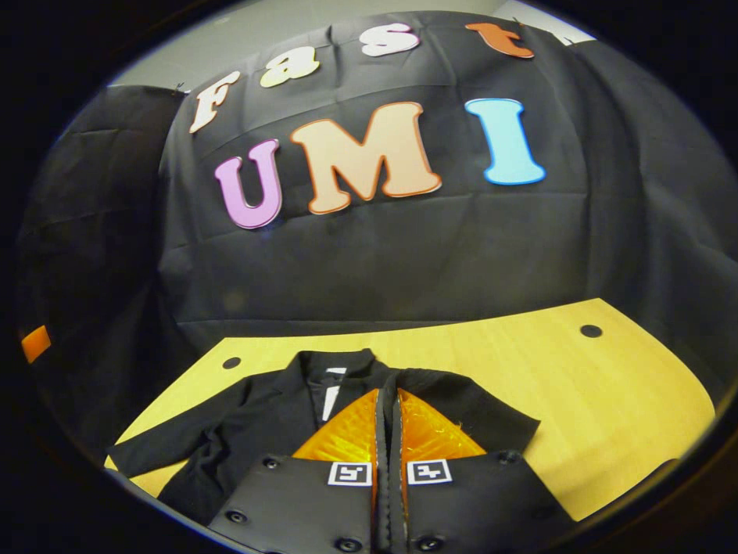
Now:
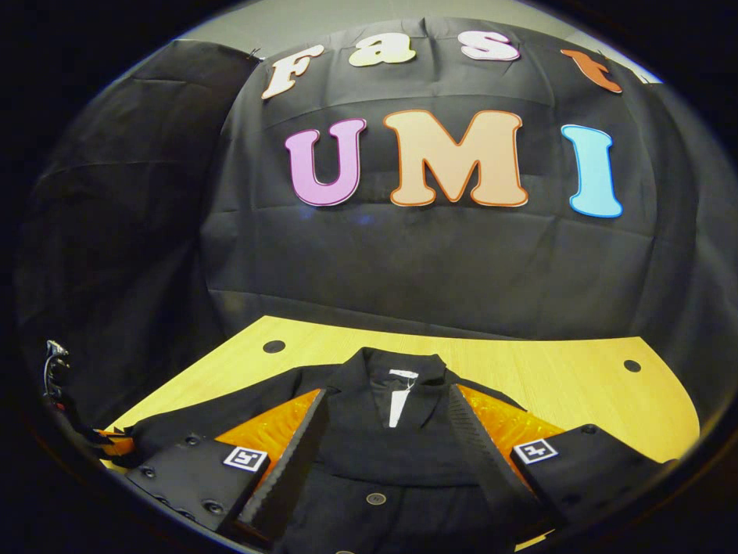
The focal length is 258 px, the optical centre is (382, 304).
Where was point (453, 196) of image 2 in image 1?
[366, 195]
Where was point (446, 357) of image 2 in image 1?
[380, 349]
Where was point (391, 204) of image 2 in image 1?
[312, 214]
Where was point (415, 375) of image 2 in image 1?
[344, 370]
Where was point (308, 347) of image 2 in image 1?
[261, 358]
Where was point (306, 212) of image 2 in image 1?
[244, 236]
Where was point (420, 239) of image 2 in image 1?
[345, 242]
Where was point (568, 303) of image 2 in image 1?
[509, 277]
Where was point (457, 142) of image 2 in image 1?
[360, 142]
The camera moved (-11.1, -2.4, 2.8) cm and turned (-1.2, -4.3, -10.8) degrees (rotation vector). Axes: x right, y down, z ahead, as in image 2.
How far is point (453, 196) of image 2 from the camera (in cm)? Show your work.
Match in image 1: (366, 195)
Lens distortion: too large to triangulate
Estimated depth ~ 58.8 cm
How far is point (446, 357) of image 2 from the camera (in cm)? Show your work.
Match in image 1: (380, 349)
Lens distortion: too large to triangulate
Estimated depth ~ 50.5 cm
